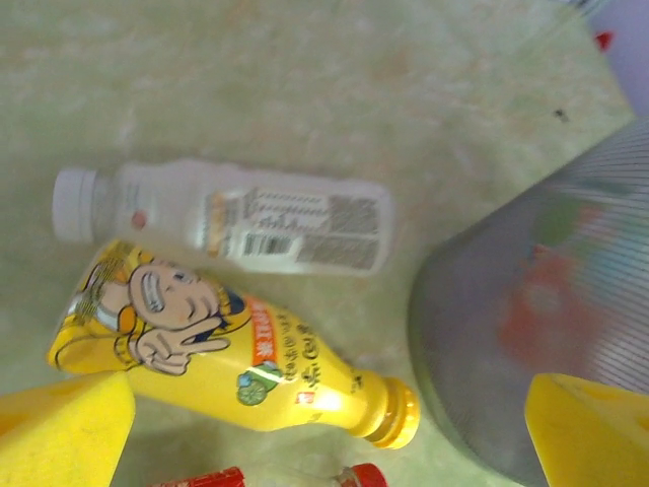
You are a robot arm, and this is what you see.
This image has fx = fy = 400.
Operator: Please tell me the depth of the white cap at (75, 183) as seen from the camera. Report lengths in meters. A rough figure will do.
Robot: Approximately 0.21 m.
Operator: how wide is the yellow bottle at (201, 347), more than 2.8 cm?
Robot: yes
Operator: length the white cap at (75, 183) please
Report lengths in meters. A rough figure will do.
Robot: It's 0.04 m long.
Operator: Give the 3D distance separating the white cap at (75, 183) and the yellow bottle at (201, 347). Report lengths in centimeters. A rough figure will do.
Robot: 11 cm
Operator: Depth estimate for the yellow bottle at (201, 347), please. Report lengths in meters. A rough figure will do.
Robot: About 0.19 m.
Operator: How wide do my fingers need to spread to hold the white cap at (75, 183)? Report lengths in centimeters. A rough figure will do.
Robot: It's about 2 cm across.
